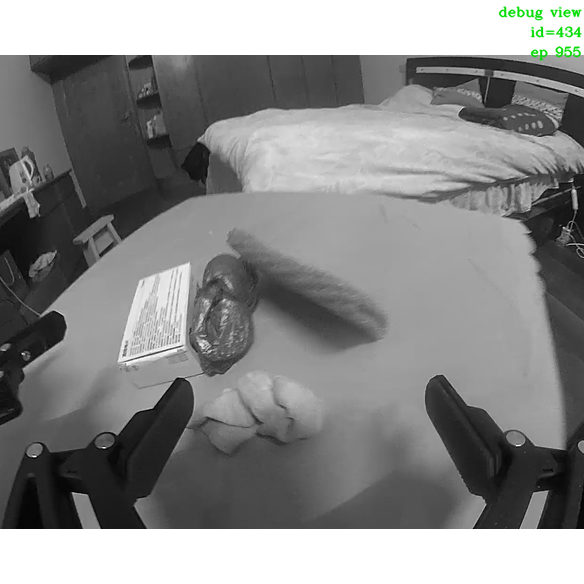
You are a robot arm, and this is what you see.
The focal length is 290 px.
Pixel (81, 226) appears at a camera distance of 171.3 centimeters.
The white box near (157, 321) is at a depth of 19.5 centimeters.
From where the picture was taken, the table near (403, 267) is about 24.7 centimeters away.
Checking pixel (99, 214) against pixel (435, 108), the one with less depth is pixel (435, 108).
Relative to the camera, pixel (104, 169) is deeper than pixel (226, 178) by 171.4 centimeters.
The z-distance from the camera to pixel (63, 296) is 33.3 centimeters.
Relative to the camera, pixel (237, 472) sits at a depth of 13.2 centimeters.
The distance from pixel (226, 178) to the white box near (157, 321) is 98.2 centimeters.
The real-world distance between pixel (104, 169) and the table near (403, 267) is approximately 378.6 centimeters.
